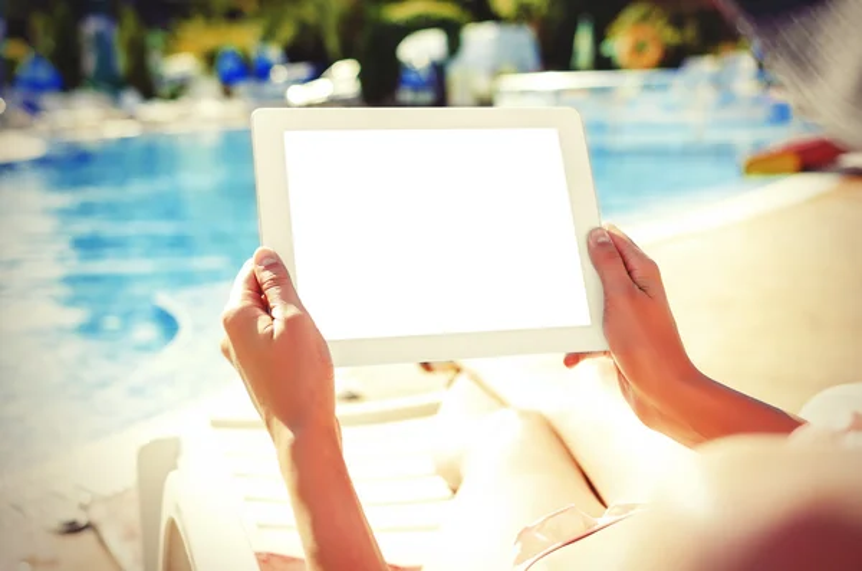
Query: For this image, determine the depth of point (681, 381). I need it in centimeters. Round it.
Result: 93 centimeters
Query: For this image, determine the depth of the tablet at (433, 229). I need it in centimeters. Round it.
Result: 94 centimeters
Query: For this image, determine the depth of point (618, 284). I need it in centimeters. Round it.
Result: 92 centimeters
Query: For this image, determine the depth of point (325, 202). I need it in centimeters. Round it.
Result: 92 centimeters
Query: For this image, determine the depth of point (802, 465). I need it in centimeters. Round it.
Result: 77 centimeters
